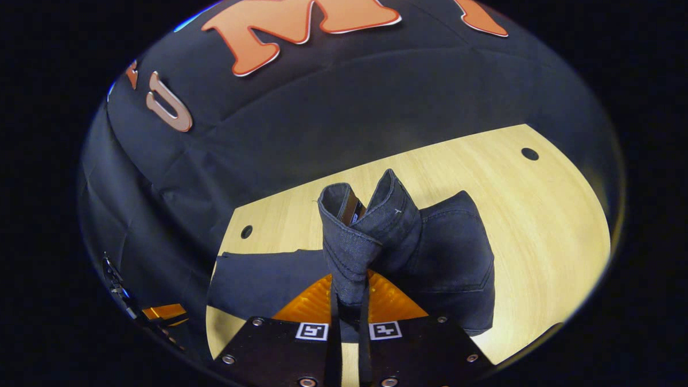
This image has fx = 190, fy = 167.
In terms of distance to the camera, between the surface at (467, 78) and the surface at (420, 322) the larger belongs to the surface at (467, 78).
Seen from the camera, the surface at (333, 326) lies at a depth of 6.9 cm.
Going straight from the surface at (228, 237) to the surface at (363, 199) covers 51.7 cm.
From the lens, the surface at (382, 168) is about 46.6 cm away.
Measured point to point, the surface at (420, 322) and the surface at (333, 326) are 4.3 cm apart.
